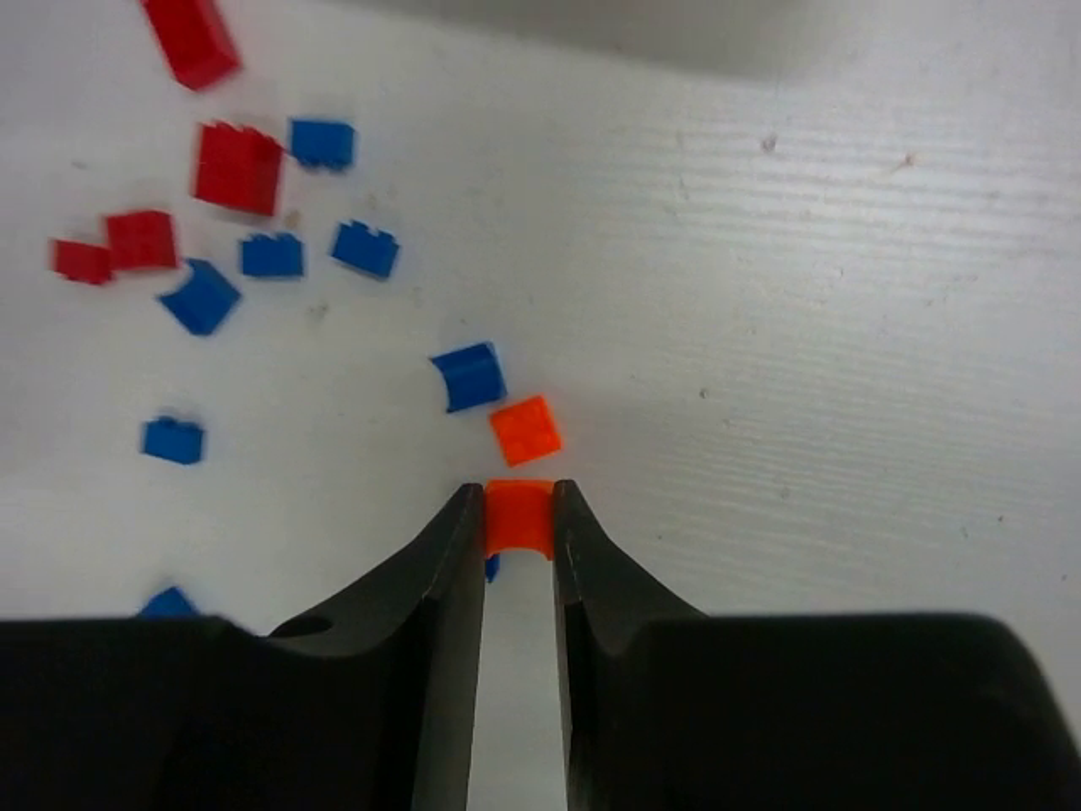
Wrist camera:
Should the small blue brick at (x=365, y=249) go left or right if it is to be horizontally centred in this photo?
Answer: right
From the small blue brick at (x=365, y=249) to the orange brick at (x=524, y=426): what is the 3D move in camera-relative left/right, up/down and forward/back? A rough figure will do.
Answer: right by 4 cm, down by 5 cm and forward by 0 cm
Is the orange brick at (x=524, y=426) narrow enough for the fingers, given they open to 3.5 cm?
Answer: yes
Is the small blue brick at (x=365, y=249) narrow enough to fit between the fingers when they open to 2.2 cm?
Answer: yes
